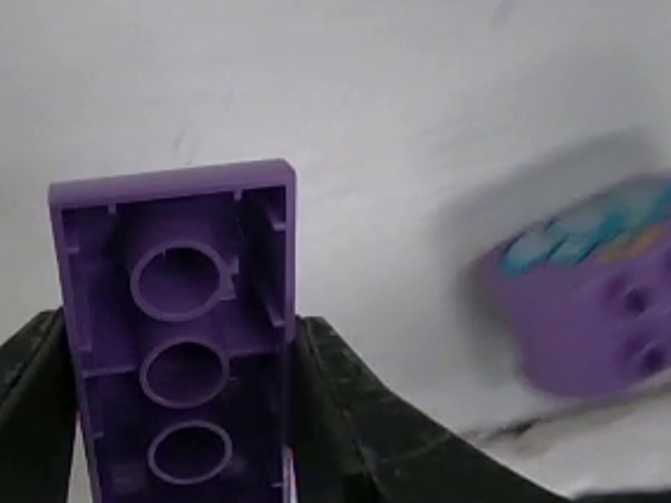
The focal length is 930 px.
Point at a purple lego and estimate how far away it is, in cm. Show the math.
Location: (176, 258)
Edges: (75, 363), (291, 339)
Apparent size = sqrt((291 - 75)^2 + (363 - 339)^2) = 217 px
Real size: about 3.2 cm
Depth = focal length * real size / apparent size = 930 * 3.2 / 217 = 13.7 cm
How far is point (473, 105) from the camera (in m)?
0.234
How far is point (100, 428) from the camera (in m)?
0.142
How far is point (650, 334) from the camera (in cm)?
21.5
